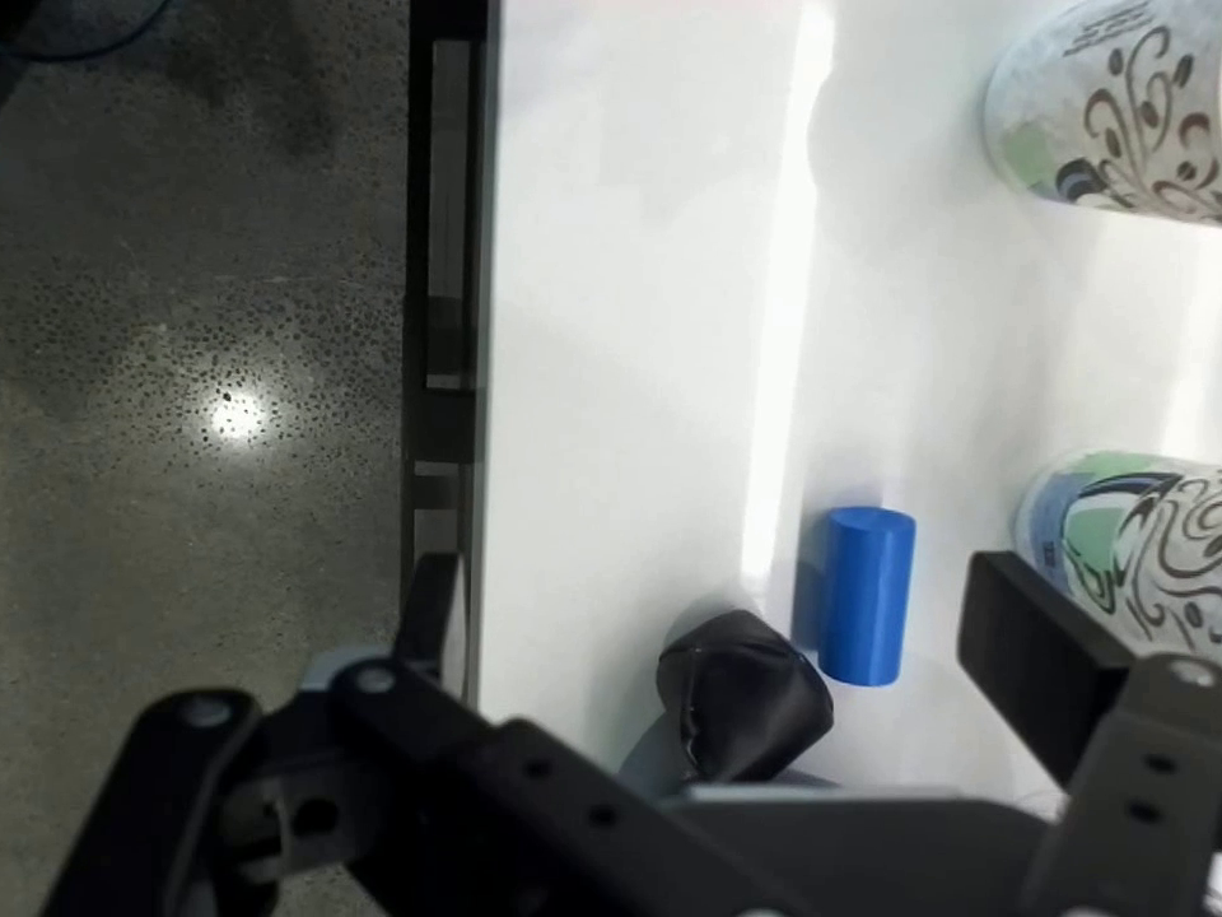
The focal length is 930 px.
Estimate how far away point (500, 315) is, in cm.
31.7
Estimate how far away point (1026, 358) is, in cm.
35.5
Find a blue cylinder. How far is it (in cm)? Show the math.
Position in the image: (870, 600)
Edges: (861, 686), (871, 507)
Span in the image = sqrt((871 - 861)^2 + (686 - 507)^2) = 179 px
Actual span ≈ 6.9 cm
Distance from the camera = focal length * actual span / span in the image = 930 * 6.9 / 179 = 35.8 cm
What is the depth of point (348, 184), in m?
1.110
